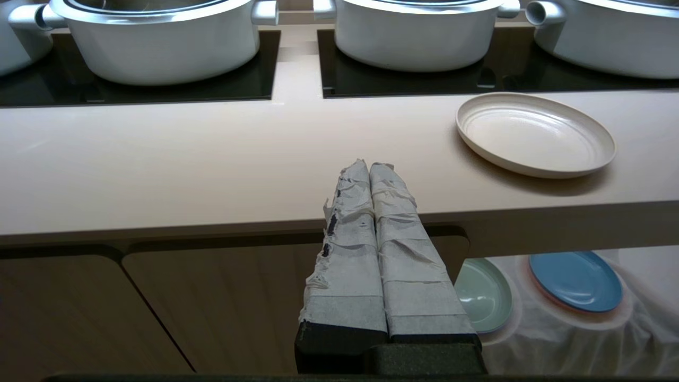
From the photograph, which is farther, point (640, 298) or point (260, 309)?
point (640, 298)

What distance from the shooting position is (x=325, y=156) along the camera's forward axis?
0.449 metres

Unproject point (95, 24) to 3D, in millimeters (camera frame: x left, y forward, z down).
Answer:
(370, 507, -258)

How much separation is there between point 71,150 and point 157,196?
0.177 meters

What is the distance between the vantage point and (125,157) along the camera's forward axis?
0.446 meters

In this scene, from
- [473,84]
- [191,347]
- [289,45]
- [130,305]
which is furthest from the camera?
[289,45]

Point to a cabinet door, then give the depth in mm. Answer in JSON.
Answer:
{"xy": [211, 307], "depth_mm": 459}

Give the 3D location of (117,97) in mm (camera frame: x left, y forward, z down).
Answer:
(374, 565, -165)

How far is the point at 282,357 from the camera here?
0.573m

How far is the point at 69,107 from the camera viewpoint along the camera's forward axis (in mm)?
541

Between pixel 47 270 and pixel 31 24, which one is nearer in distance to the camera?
pixel 47 270

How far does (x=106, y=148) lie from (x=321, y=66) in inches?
15.53

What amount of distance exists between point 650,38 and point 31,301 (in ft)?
3.312

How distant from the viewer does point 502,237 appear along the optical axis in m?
0.415

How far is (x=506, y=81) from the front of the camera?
629 mm

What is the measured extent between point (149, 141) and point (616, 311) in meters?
0.971

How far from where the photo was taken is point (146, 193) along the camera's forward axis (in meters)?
0.398

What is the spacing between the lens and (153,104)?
1.802ft
